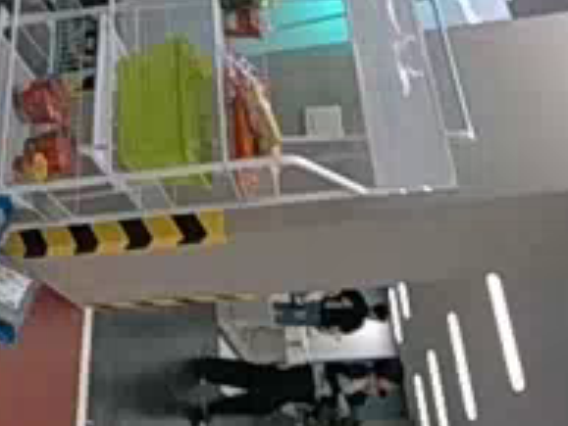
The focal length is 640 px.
The z-distance from the camera to point (16, 315) is one hundred ninety-seven centimetres.
Point (445, 13) has a depth from the camera of two hundred forty-four centimetres.
Point (239, 221) has a depth from the camera of two hundred seventeen centimetres.
The z-distance from the camera to point (116, 403) is three hundred thirty-five centimetres.
